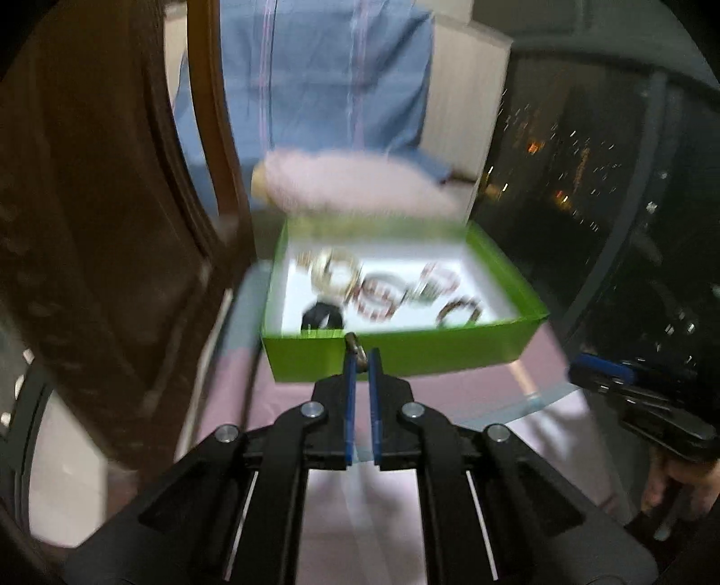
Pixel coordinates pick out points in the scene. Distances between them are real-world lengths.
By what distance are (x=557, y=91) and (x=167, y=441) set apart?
4.204 feet

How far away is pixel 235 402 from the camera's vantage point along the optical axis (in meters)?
0.187

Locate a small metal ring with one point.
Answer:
(355, 345)

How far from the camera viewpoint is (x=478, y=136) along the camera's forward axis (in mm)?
1009

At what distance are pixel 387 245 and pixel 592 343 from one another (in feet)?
2.443

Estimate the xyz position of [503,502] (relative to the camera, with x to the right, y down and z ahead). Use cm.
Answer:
(3.4, 5.1, 4.3)

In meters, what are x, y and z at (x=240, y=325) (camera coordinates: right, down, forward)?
(-0.116, 0.038, 0.248)

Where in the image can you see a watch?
(335,272)

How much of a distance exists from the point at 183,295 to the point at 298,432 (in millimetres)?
156

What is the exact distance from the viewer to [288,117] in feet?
2.674

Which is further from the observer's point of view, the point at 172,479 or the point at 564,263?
the point at 564,263

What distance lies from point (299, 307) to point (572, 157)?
98.0cm

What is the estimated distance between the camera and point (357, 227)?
376 mm

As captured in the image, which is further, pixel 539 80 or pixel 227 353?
pixel 539 80

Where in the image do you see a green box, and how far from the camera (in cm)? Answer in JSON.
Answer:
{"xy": [405, 348], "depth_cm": 23.1}

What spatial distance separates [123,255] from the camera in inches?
4.29

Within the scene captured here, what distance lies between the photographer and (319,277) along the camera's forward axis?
336 millimetres

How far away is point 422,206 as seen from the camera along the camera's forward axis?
1.428 ft

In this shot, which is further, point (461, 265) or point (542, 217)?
point (542, 217)

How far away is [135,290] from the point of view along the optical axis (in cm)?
11.9
